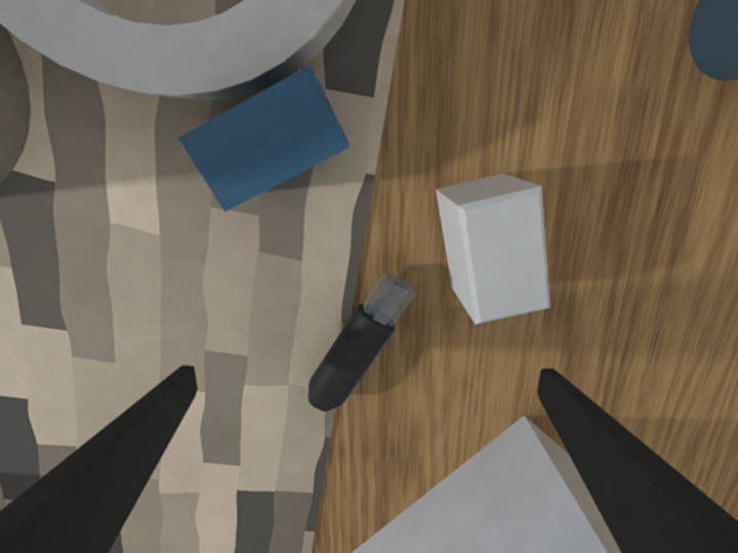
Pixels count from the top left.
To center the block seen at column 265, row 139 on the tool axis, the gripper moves 0.02 metres left and 0.07 metres up.
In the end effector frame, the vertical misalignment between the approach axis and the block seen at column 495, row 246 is 0.04 metres up.
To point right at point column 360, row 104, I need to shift 0.00 metres left and 0.08 metres up.
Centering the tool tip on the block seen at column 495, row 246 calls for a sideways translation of 0.04 metres right.
